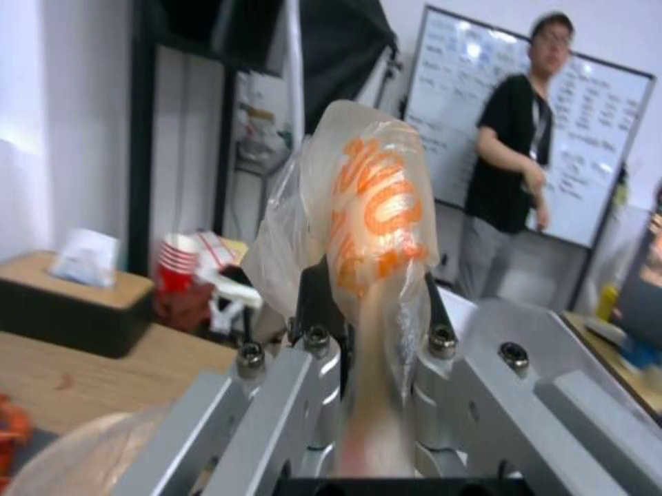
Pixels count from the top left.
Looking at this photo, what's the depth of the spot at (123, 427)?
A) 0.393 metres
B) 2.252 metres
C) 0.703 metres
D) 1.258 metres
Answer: A
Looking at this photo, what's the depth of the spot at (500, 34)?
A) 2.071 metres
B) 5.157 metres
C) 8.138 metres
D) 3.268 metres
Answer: A
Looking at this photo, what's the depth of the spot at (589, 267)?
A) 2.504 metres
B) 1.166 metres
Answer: A
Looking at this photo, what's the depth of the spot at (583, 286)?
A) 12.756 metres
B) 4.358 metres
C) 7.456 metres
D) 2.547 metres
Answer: D
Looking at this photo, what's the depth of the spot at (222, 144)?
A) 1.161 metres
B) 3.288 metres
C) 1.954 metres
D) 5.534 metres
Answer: A
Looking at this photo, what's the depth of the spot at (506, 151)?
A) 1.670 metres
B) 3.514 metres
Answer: A
